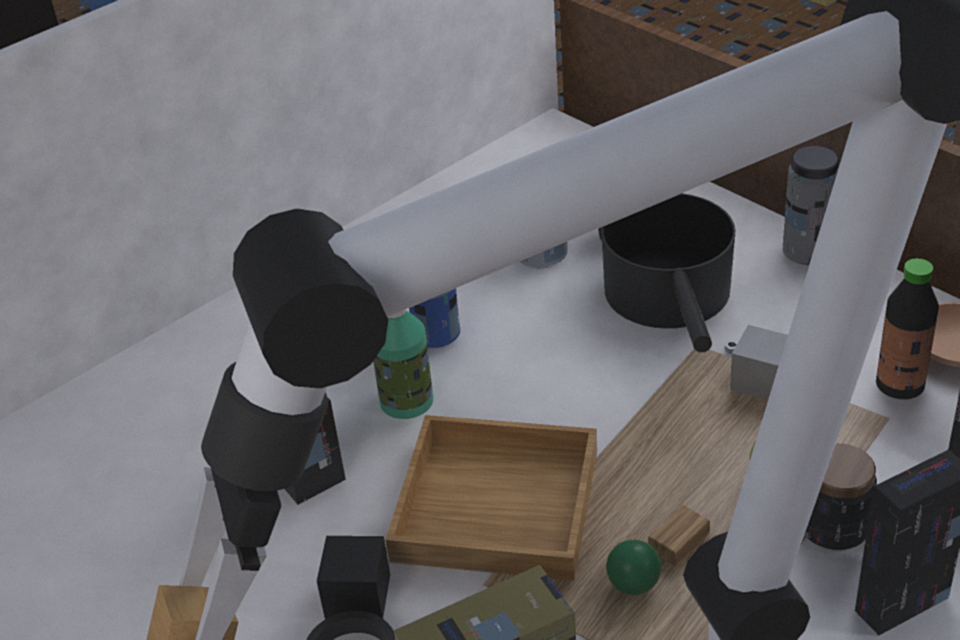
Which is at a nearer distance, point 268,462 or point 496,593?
point 268,462

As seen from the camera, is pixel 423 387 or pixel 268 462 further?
pixel 423 387

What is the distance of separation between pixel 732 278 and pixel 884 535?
594 mm

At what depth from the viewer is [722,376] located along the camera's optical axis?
1.694m

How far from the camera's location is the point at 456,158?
210.6cm

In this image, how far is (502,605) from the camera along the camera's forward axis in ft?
4.369

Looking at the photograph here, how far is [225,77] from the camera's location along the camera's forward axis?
174.2 centimetres

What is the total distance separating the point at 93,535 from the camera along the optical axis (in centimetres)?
156.8

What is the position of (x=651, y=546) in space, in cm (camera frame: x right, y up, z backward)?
(17.6, -23.3, -143.5)

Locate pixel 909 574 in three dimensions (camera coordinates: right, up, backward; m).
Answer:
(0.414, -0.245, -1.346)

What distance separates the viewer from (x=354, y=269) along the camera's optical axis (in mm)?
855

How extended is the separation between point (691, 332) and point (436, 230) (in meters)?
0.774

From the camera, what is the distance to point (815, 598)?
1.427m

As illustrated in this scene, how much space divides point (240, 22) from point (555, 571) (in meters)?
0.778

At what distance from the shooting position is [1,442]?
1.699 m

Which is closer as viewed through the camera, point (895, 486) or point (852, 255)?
point (852, 255)

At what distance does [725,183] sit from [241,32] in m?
0.755
